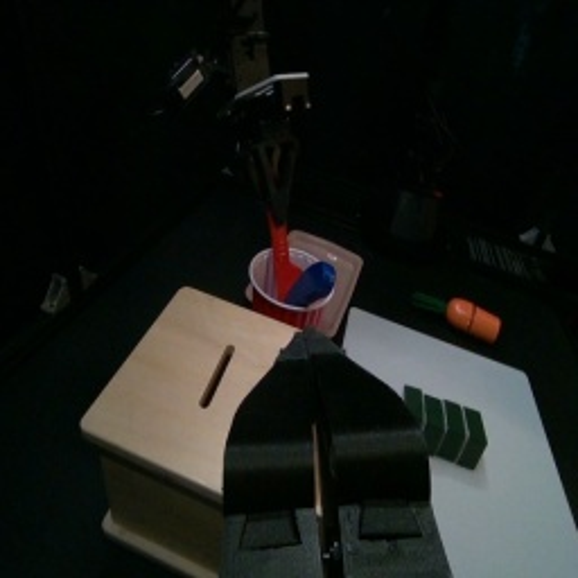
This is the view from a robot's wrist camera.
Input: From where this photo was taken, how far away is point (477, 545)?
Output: It's 32.9 cm away.
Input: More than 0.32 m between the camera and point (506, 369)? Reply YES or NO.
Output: YES
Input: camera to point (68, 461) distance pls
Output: It's about 33.7 cm away.
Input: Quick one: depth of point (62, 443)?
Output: Estimated at 34.8 cm.
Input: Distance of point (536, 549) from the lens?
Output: I'd say 33.5 cm.
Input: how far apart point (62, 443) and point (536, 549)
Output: About 47.5 cm apart.
